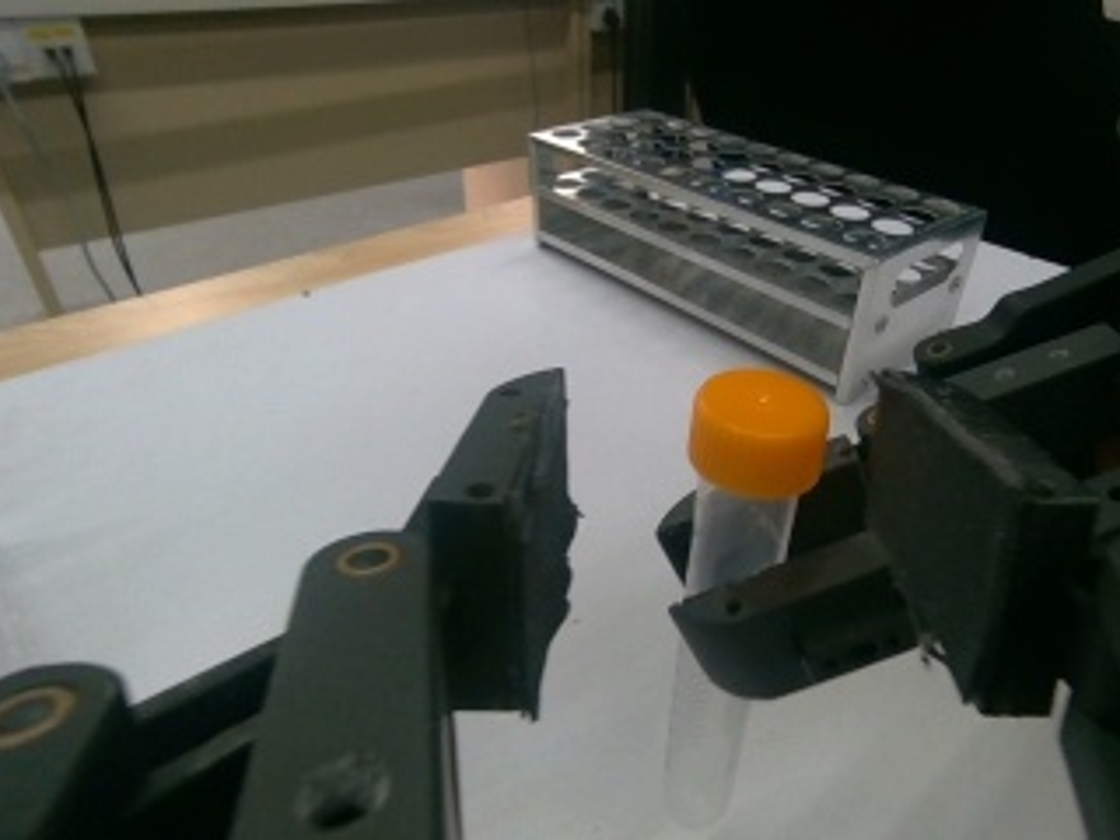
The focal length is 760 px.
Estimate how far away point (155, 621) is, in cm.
24.3
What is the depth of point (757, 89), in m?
1.366
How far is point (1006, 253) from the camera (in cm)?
52.6
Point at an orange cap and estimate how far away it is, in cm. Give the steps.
Location: (761, 425)
Edge pixels: (691, 434), (824, 434)
Size in the image = 824 − 691 = 133 px
Physical size ≈ 2.0 cm
Depth = focal length × physical size ÷ size in the image = 760 × 2.0 ÷ 133 = 11.4 cm
